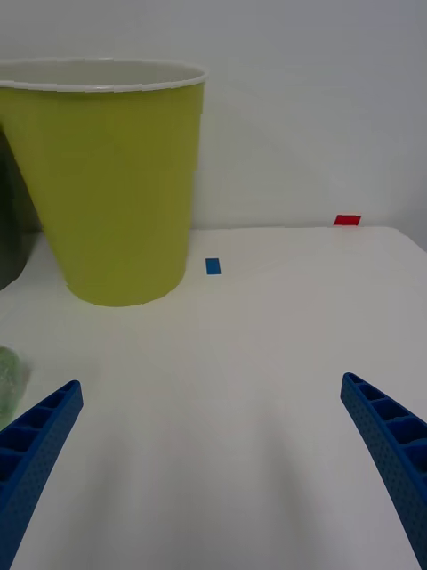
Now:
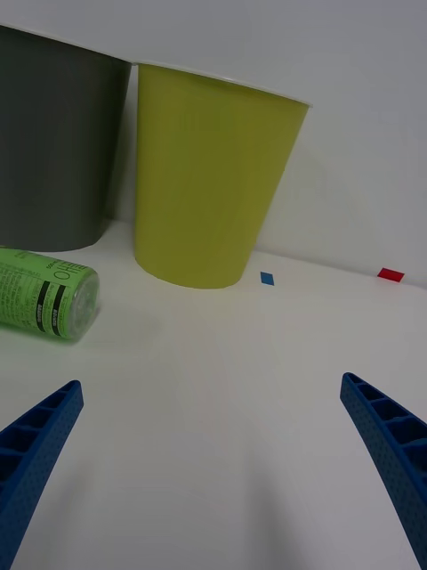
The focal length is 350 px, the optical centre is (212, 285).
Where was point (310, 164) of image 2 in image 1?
[234, 124]
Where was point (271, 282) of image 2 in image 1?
[218, 270]
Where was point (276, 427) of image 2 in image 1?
[227, 468]
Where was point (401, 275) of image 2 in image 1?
[358, 218]
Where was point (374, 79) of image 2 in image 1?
[283, 7]
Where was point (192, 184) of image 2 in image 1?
[90, 208]
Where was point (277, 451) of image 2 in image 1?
[229, 499]
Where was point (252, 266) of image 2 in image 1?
[195, 253]
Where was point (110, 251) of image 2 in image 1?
[38, 281]
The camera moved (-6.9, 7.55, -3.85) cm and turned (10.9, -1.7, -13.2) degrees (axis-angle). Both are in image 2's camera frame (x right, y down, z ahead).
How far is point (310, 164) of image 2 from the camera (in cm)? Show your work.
Match in image 1: (234, 124)
Lens distortion: small
Corrected for the turn = (234, 124) rotated by (-10.9, 1.7, 13.2) degrees = (269, 208)
Disparity in y = 208 - 164 = 44 px
Pixels from centre = 208 - 285 = -77 px
Depth = (focal length * move down - pixels from centre * move ahead) / disparity = (350 * 7.55 - (-77) * (-3.85)) / 44 = (2642.5 - 296.45) / 44 = 2346.05 / 44 = 53.3 cm
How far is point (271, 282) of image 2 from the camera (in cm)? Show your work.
Match in image 1: (218, 270)
Lens distortion: small
Corrected for the turn = (218, 270) rotated by (-10.9, 1.7, 13.2) degrees = (224, 339)
Disparity in y = 339 - 282 = 57 px
Pixels from centre = 339 - 285 = 54 px
Depth = (focal length * move down - pixels from centre * move ahead) / disparity = (350 * 7.55 - 54 * (-3.85)) / 57 = (2642.5 - (-207.9)) / 57 = 2850.4 / 57 = 50.0 cm
